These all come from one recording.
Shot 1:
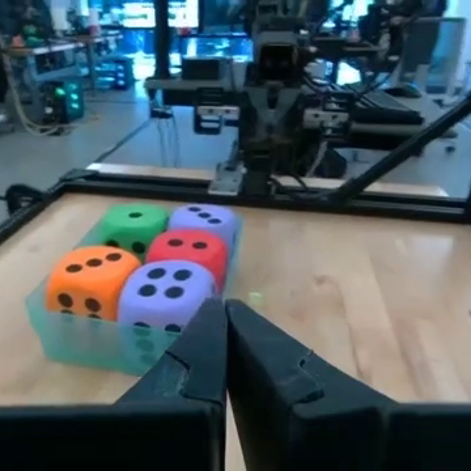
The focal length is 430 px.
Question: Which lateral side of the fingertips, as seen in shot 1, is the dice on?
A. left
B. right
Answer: A.

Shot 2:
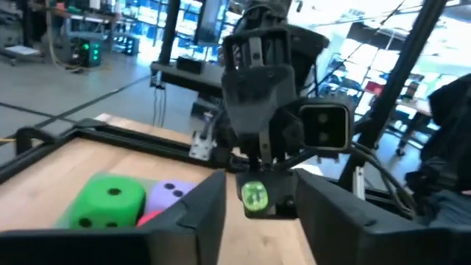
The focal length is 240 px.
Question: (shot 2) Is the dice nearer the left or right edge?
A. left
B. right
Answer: A.

